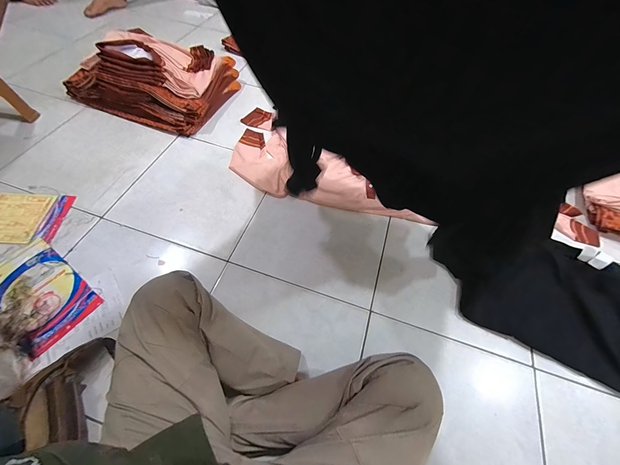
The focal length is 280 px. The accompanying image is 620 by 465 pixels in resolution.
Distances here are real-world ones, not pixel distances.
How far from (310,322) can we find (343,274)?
164 millimetres

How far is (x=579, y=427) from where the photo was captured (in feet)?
1.988

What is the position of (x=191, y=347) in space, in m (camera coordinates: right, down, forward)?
(-0.212, 0.204, 0.497)

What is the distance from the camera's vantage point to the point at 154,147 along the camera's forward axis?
983mm

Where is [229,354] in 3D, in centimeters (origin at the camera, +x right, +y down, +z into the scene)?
(-15.4, 23.4, 53.4)

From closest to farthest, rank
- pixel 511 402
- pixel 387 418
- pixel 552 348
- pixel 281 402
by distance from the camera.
1. pixel 387 418
2. pixel 281 402
3. pixel 511 402
4. pixel 552 348

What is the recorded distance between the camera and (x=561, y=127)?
0.513m

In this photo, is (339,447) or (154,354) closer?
(339,447)

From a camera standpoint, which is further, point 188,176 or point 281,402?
point 188,176

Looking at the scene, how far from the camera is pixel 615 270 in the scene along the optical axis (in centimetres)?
73.7

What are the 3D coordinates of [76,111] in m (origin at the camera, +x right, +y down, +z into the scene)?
(-0.877, -0.454, 1.037)

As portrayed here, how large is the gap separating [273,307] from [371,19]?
63.3 centimetres

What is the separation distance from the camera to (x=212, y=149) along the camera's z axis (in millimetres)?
963

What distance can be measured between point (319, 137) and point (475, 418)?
0.696 m

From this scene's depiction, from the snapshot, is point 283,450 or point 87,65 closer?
point 283,450

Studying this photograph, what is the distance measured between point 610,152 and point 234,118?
1.081 m

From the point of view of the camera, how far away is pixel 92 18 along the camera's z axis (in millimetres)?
1447

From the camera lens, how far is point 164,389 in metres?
0.441

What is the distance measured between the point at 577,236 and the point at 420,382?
84.5 centimetres

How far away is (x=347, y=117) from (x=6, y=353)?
0.885 m

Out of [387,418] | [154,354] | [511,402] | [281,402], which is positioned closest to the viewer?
[387,418]

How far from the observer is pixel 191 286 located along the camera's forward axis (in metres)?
0.542

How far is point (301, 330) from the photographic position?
673mm
